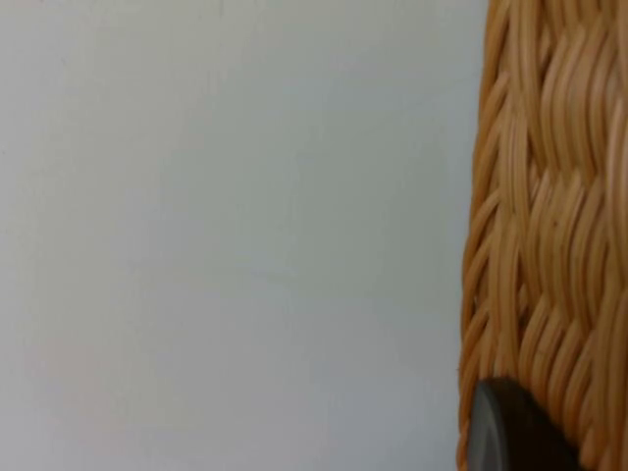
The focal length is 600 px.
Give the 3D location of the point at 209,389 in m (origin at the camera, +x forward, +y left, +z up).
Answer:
(0.219, 0.039, -0.052)

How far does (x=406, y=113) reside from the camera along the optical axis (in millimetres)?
240

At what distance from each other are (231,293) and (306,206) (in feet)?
0.142

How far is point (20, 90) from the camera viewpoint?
186mm

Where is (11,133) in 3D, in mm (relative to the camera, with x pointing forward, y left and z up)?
(186, 94, 34)

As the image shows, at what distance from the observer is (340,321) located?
23.8 cm

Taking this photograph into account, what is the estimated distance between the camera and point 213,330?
21.8 cm

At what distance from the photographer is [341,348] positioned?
0.239 m

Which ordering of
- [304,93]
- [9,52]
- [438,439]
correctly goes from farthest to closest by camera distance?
[438,439] > [304,93] > [9,52]

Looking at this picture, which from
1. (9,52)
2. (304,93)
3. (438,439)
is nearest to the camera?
(9,52)

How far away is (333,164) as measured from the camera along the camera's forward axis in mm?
230

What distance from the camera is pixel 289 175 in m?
0.224

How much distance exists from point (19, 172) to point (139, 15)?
0.208ft

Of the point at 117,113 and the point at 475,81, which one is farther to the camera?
the point at 475,81

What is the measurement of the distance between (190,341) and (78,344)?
1.45 inches

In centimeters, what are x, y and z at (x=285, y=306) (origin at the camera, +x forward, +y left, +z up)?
(22.8, 1.2, -2.3)

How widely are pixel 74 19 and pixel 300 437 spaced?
0.550ft

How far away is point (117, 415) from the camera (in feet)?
0.678

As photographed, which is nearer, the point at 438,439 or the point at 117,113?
the point at 117,113

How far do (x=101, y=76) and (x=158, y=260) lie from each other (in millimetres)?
63

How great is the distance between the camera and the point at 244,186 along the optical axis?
21.7cm

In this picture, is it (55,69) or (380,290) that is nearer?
(55,69)

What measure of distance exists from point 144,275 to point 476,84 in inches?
6.07
